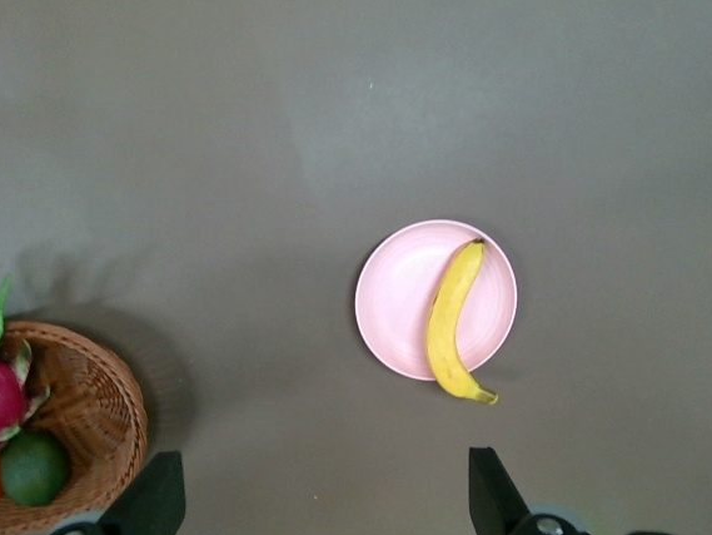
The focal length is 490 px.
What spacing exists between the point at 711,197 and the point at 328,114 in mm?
489

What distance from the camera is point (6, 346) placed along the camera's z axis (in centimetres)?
53.1

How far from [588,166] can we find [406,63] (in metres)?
0.254

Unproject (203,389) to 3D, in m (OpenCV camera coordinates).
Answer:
(-0.192, 0.153, 0.604)

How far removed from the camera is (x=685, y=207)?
60.4 centimetres

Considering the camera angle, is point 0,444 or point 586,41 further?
point 586,41

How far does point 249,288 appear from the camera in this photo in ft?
1.932

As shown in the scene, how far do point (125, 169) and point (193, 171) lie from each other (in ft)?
0.252

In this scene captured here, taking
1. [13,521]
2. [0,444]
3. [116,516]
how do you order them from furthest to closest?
[13,521] > [0,444] > [116,516]

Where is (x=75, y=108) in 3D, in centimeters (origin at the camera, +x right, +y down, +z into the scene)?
(-31.6, -17.9, 54.7)

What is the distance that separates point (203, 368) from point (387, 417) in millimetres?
242

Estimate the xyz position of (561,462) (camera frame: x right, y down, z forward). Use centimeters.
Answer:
(28.0, 26.7, 64.8)

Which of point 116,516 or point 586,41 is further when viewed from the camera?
point 586,41

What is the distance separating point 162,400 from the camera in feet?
1.979

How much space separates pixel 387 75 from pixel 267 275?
0.272 m

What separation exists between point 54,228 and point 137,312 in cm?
13.4

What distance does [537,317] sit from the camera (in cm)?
61.6

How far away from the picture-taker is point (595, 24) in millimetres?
565

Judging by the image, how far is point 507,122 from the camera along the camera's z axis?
1.890 ft

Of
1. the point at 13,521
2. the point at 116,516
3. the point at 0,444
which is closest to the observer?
the point at 116,516

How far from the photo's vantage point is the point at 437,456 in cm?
63.7

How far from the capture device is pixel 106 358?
52.2 cm
